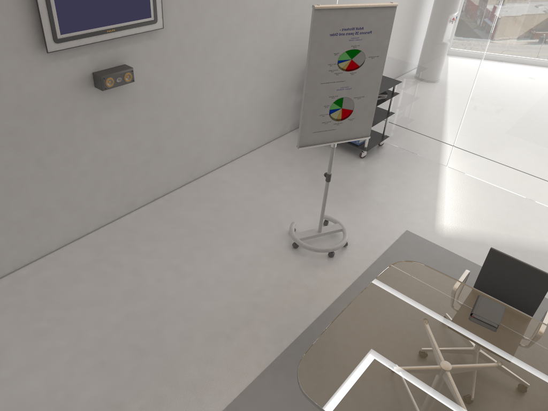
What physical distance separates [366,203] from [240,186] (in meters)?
1.35

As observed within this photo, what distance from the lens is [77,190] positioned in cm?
399

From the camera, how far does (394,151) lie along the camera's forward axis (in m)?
5.97

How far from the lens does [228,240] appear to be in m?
4.35

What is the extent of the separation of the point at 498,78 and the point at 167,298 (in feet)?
13.1

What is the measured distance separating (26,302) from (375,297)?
102 inches

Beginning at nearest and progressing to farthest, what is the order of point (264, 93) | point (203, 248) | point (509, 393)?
point (509, 393) < point (203, 248) < point (264, 93)

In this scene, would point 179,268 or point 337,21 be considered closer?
point 337,21

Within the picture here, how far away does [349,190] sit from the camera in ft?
16.9

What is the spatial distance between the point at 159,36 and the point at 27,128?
1319 millimetres

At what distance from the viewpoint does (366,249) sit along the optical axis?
4.38 metres

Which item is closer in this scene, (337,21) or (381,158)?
(337,21)

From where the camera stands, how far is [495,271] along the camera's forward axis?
3.26 meters

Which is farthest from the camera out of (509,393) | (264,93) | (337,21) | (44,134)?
(264,93)

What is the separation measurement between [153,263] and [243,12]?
2557 mm

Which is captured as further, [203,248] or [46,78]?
[203,248]

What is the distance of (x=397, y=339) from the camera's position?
264 centimetres

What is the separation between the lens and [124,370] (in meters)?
3.18

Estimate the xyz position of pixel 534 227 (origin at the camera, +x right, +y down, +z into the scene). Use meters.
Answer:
(2.66, 0.22, 4.86)

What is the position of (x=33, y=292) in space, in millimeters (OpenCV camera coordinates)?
(-1863, 674, 3676)

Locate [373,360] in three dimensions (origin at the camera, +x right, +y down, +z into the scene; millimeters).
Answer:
(528, 823, 2511)

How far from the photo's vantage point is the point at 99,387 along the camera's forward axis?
3.07 meters

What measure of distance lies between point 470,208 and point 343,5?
112 inches
